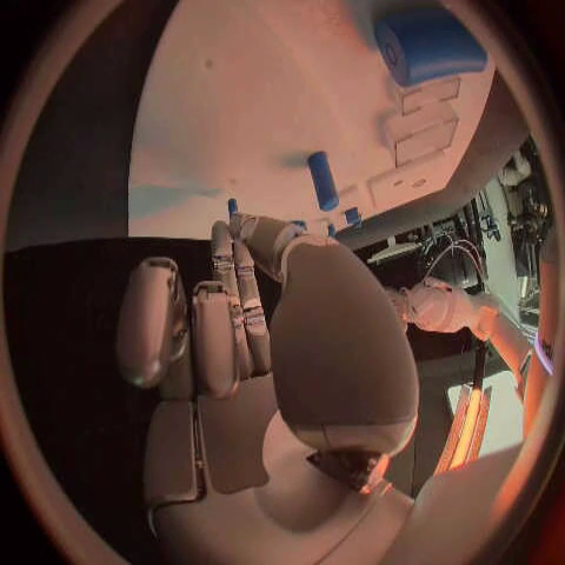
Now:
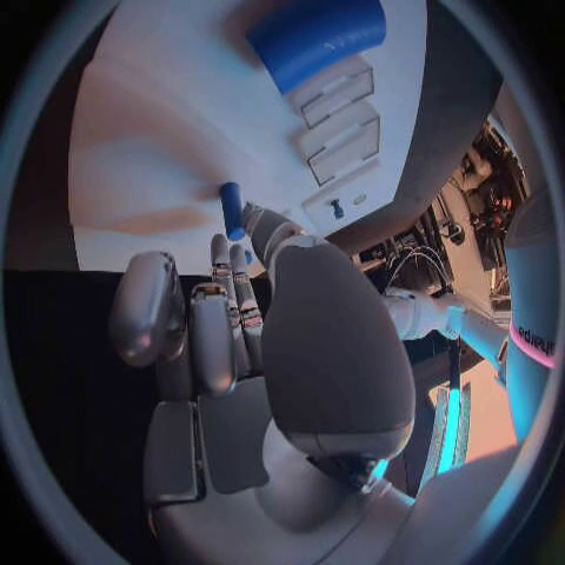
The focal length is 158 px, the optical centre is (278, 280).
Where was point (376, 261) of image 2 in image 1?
[411, 245]
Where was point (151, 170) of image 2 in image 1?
[243, 125]
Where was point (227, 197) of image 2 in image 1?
[319, 166]
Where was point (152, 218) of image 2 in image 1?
[228, 179]
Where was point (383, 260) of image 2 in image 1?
[418, 245]
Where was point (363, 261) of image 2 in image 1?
[398, 243]
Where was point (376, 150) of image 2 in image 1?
[448, 144]
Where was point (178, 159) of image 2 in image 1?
[276, 119]
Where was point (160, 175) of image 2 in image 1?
[252, 133]
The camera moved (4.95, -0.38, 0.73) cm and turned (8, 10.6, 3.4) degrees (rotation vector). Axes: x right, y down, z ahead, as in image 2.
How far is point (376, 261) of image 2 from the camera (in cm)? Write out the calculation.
Same point in image 1: (411, 245)
Lens distortion: too large to triangulate
Estimated depth ≈ 142.6 cm
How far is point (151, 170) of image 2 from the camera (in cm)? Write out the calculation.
Same point in image 1: (243, 125)
Lens distortion: too large to triangulate
Estimated depth ≈ 8.2 cm
